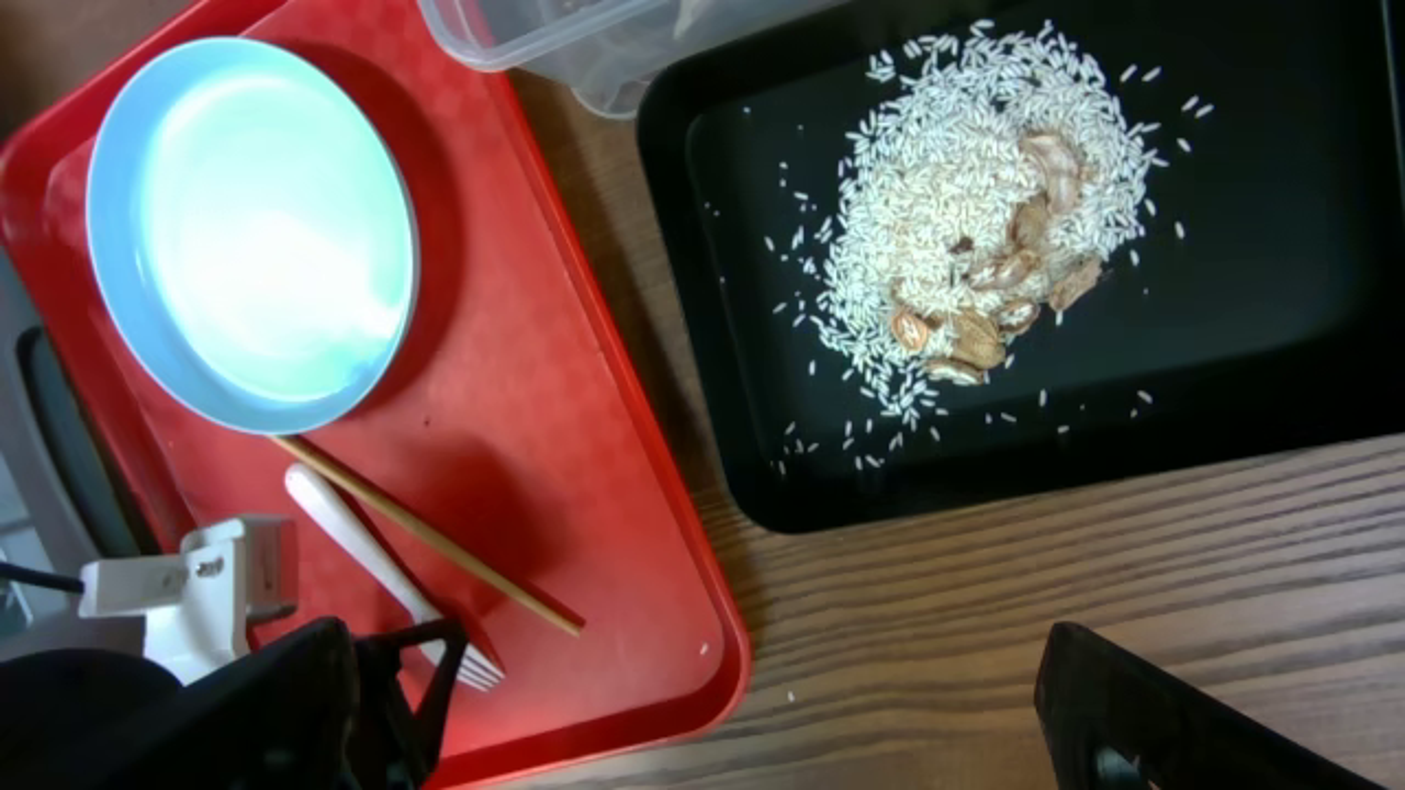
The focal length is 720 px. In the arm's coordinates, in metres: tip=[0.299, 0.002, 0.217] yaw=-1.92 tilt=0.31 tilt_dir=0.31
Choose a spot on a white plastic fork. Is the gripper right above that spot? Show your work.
White plastic fork: at (315, 494)
Where the gripper would land: (797, 382)
Offset right in the picture ≈ -0.247 m
Offset up in the picture ≈ -0.068 m
Picture right, in the arm's axes = (cos(yaw), sin(yaw)) = (cos(-1.92), sin(-1.92)) = (-0.342, -0.940)
Picture up, in the arm's axes = (-sin(yaw), cos(yaw)) = (0.940, -0.342)
Move = offset right * picture right + offset up * picture up = -0.247 * (-0.342, -0.940) + (-0.068) * (0.940, -0.342) = (0.021, 0.255) m
Target = tip + move = (0.299, 0.002) + (0.021, 0.255) = (0.320, 0.257) m
Distance to move = sqrt(0.021^2 + 0.255^2) = 0.256 m
Lined up (within 0.02 m)? 0.256 >= 0.02, so no
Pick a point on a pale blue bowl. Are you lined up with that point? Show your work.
Pale blue bowl: at (251, 216)
Where the gripper would land: (797, 382)
Offset right in the picture ≈ -0.269 m
Offset up in the picture ≈ 0.073 m
Picture right, in the arm's axes = (cos(yaw), sin(yaw)) = (cos(-1.92), sin(-1.92)) = (-0.342, -0.940)
Picture up, in the arm's axes = (-sin(yaw), cos(yaw)) = (0.940, -0.342)
Move = offset right * picture right + offset up * picture up = -0.269 * (-0.342, -0.940) + 0.073 * (0.940, -0.342) = (0.161, 0.228) m
Target = tip + move = (0.299, 0.002) + (0.161, 0.228) = (0.460, 0.230) m
Distance to move = sqrt(0.161^2 + 0.228^2) = 0.279 m
Lined up (within 0.02 m)? 0.279 >= 0.02, so no
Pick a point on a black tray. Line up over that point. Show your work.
Black tray: at (1245, 328)
Where the gripper would land: (797, 382)
Offset right in the picture ≈ 0.168 m
Offset up in the picture ≈ 0.028 m
Picture right, in the arm's axes = (cos(yaw), sin(yaw)) = (cos(-1.92), sin(-1.92)) = (-0.342, -0.940)
Picture up, in the arm's axes = (-sin(yaw), cos(yaw)) = (0.940, -0.342)
Move = offset right * picture right + offset up * picture up = 0.168 * (-0.342, -0.940) + 0.028 * (0.940, -0.342) = (-0.031, -0.167) m
Target = tip + move = (0.299, 0.002) + (-0.031, -0.167) = (0.268, -0.165) m
Distance to move = sqrt((-0.031)^2 + (-0.167)^2) = 0.170 m
Lined up before the move (within 0.02 m)? 0.170 >= 0.02, so no
